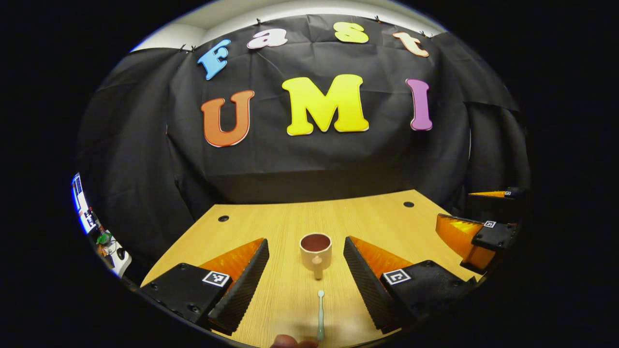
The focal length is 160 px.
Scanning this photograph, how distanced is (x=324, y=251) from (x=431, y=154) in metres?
0.748

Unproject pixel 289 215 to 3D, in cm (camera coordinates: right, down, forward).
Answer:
(-7.2, 16.9, 58.9)

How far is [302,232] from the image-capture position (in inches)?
18.89

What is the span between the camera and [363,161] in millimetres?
628

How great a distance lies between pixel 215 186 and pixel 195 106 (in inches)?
20.14

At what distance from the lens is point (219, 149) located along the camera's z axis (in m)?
0.625

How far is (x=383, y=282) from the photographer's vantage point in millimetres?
66

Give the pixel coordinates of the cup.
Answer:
[315, 250]

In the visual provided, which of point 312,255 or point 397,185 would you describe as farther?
point 397,185

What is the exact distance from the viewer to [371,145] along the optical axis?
60.9 cm

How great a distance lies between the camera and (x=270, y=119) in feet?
1.997

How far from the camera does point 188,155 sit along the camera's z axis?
2.004 feet

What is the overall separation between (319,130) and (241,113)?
1.201ft

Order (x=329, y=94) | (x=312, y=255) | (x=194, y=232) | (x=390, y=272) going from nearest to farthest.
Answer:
1. (x=390, y=272)
2. (x=312, y=255)
3. (x=194, y=232)
4. (x=329, y=94)

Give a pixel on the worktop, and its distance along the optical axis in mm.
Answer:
(271,227), 514 mm

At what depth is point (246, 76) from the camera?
56.0 cm

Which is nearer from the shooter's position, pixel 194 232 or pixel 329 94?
pixel 194 232

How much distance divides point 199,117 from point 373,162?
88.6cm

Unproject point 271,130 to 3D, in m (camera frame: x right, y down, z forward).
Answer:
(-0.156, -0.226, 0.618)
